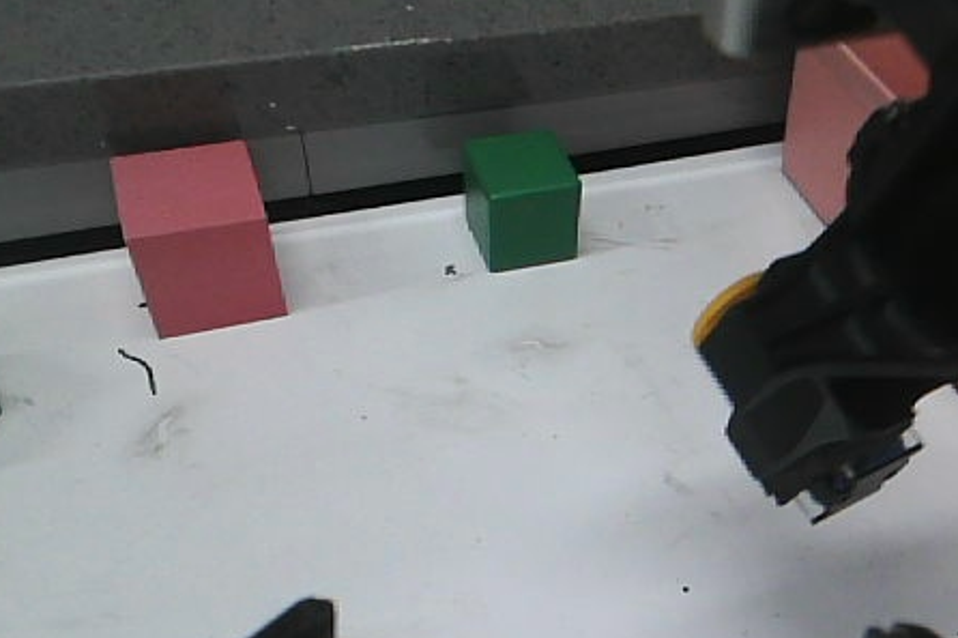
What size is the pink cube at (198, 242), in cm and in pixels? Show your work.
True size ≈ 8.1 cm
Edges: (178, 150), (217, 326)
Size in pixels = √((217 − 178)² + (326 − 150)²) = 180 px
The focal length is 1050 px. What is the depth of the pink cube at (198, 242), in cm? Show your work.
Distance from the camera = focal length × true size ÷ size in pixels = 1050 × 8.1 ÷ 180 = 47.2 cm
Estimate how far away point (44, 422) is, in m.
0.458
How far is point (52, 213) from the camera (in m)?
0.514
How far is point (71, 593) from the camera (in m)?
0.408
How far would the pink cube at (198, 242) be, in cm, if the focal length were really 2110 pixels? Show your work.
Distance from the camera = focal length × true size ÷ size in pixels = 2110 × 8.1 ÷ 180 = 95.0 cm
